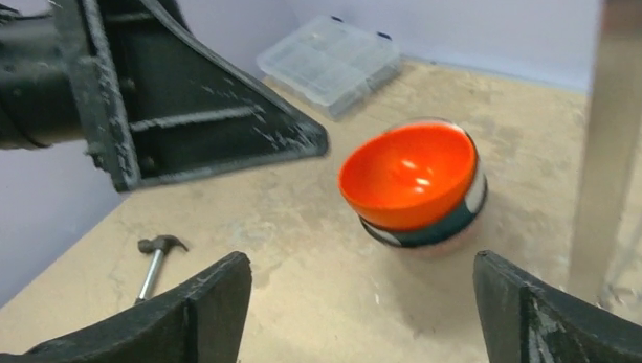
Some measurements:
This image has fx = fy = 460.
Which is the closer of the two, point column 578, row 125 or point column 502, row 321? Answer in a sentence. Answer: Point column 502, row 321 is closest.
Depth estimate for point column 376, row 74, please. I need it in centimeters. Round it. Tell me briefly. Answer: About 61 centimetres from the camera.
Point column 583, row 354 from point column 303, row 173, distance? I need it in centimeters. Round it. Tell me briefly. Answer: Around 50 centimetres.
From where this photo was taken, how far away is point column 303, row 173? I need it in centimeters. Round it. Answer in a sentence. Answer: That's 57 centimetres.
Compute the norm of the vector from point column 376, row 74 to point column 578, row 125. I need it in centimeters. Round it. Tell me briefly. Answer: approx 26 centimetres
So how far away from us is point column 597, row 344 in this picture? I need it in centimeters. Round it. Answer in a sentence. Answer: Point column 597, row 344 sits about 7 centimetres away.
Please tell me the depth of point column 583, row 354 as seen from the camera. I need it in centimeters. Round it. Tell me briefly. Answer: Looks like 7 centimetres.
